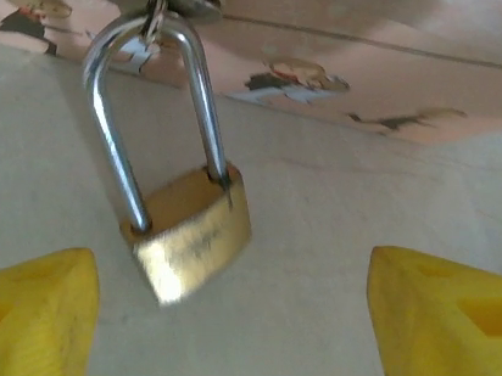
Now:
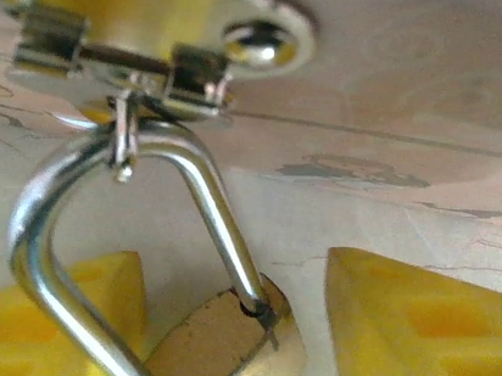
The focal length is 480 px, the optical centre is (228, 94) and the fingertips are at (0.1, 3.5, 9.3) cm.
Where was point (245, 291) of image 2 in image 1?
[213, 159]
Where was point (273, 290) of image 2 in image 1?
[232, 167]
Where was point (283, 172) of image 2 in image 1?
[250, 86]
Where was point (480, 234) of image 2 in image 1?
[393, 147]
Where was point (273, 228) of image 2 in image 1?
[240, 143]
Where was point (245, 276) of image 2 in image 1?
[215, 146]
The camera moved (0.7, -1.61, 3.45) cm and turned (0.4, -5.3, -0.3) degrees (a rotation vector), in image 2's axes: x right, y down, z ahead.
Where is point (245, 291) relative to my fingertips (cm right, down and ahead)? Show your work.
Same point in image 1: (213, 159)
Lens distortion: small
Corrected for the turn = (213, 159) rotated by (-0.4, 5.3, 0.3) degrees = (257, 163)
Shift in y = 163 − 291 = -128 px
Pixels from centre = 163 − 94 = 69 px
Depth = (focal length × move down − pixels from centre × move ahead) ÷ shift = (480 × (-1.61) − 69 × 3.45) ÷ (-128) = (-772.8 − 238.05) ÷ (-128) = -1010.85 ÷ (-128) = 7.9 cm
Right of the camera = (x − centre x) × depth ÷ focal length = (245 − 228) × 7.9 ÷ 480 = 0.3 cm
Down from the camera = (y − centre y) × depth ÷ focal length = (291 − 94) × 7.9 ÷ 480 = 3.2 cm
Offset = (right, down, depth) − fingertips = (0.3, 3.2, 7.9) − (0.1, 3.5, 9.3) = (0.2, -0.3, -1.4) cm
Between the fingers? yes
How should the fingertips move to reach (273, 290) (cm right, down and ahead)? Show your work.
Same point in image 1: (232, 167)
Lens distortion: small
Corrected for the turn = (232, 167) rotated by (-0.4, 5.3, 0.3) degrees = (276, 171)
Shift in y = 171 − 290 = -119 px
Pixels from centre = 171 − 94 = 77 px
Depth = (focal length × move down − pixels from centre × move ahead) ÷ shift = (480 × (-1.61) − 77 × 3.45) ÷ (-119) = (-772.8 − 265.65) ÷ (-119) = -1038.45 ÷ (-119) = 8.7 cm
Right of the camera = (x − centre x) × depth ÷ focal length = (273 − 228) × 8.7 ÷ 480 = 0.8 cm
Down from the camera = (y − centre y) × depth ÷ focal length = (290 − 94) × 8.7 ÷ 480 = 3.6 cm
Offset = (right, down, depth) − fingertips = (0.8, 3.6, 8.7) − (0.1, 3.5, 9.3) = (0.7, 0.1, -0.6) cm
Between the fingers? yes
